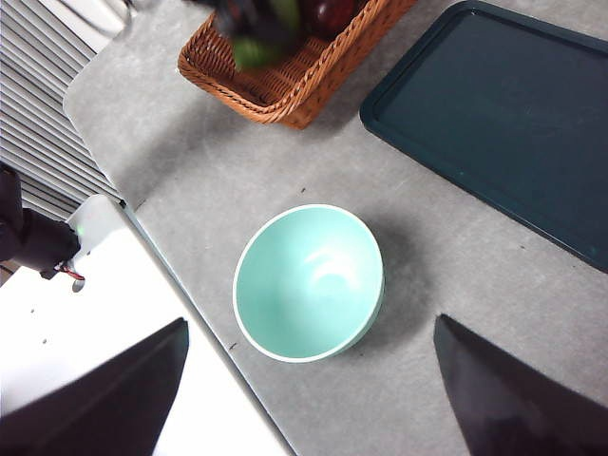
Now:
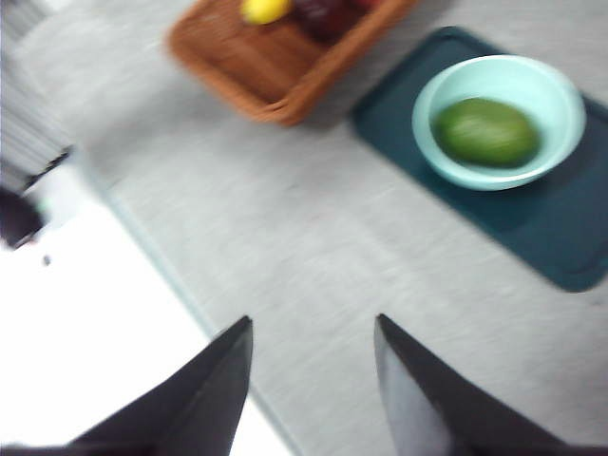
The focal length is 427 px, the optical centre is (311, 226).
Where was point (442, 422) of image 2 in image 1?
on the gripper
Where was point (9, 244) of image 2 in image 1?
[42, 275]
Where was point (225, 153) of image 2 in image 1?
[238, 164]
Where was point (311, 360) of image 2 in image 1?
[325, 374]
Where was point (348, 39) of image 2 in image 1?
[347, 26]
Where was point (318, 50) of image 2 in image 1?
[326, 49]
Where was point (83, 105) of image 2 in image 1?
[113, 136]
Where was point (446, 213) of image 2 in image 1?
[472, 199]
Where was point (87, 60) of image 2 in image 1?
[118, 95]
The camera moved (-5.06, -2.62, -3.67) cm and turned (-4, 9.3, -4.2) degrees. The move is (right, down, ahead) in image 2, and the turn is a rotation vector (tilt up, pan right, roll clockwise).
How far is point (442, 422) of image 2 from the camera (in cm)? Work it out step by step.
In image 1: it moves with the camera, so can't triangulate
Depth ~ 7.3 cm
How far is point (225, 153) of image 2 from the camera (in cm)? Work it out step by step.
In image 1: (238, 164)
Lens distortion: small
With the camera's turn undone = (238, 164) rotated by (4, -9.3, 4.2) degrees = (169, 122)
Disparity in x = 169 - 225 = -56 px
Pixels from centre = 169 - 311 = -142 px
Depth = (focal length * move right - pixels from centre * move ahead) / disparity = (427 * (-5.06) - (-142) * (-3.67)) / (-56) = (-2160.62 - 521.14) / (-56) = -2681.76 / (-56) = 47.9 cm
